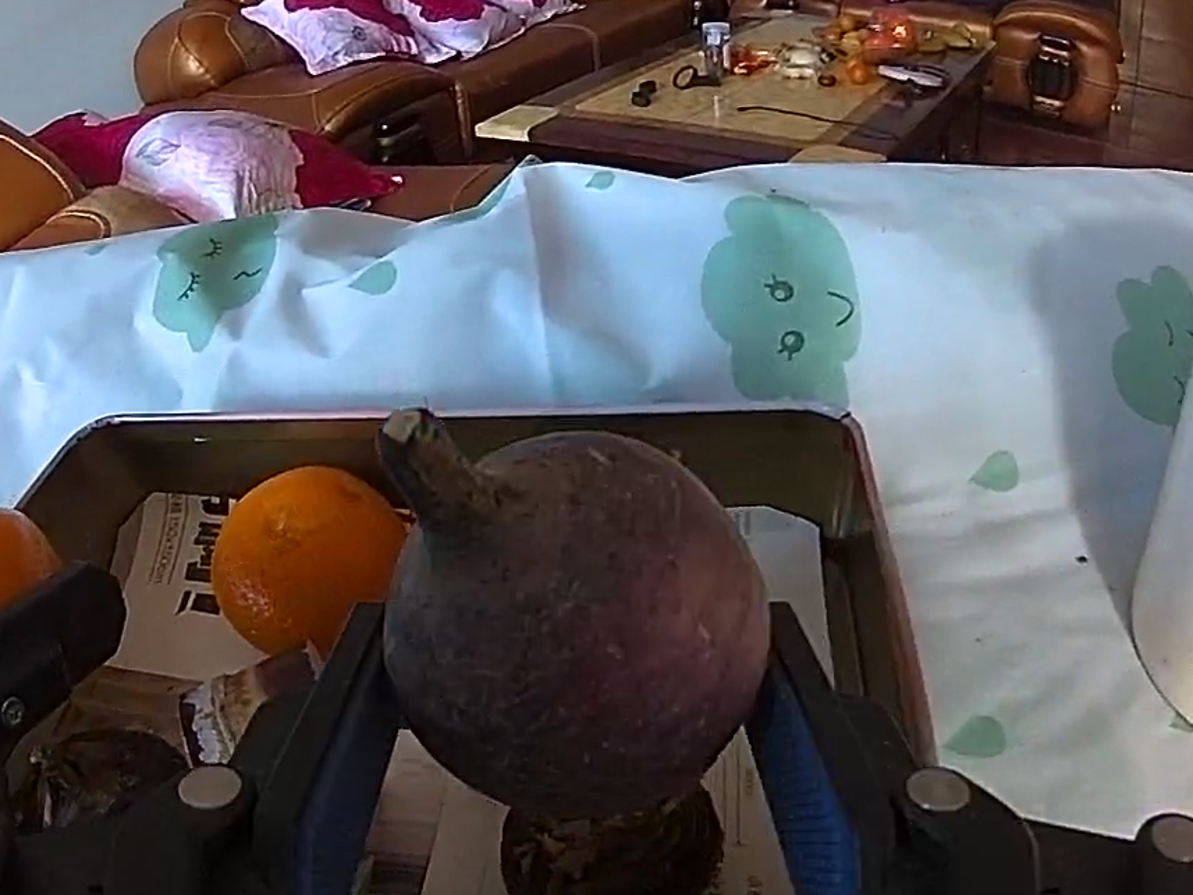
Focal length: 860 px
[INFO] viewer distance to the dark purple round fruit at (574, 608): 9 centimetres
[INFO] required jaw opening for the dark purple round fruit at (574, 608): 4 centimetres
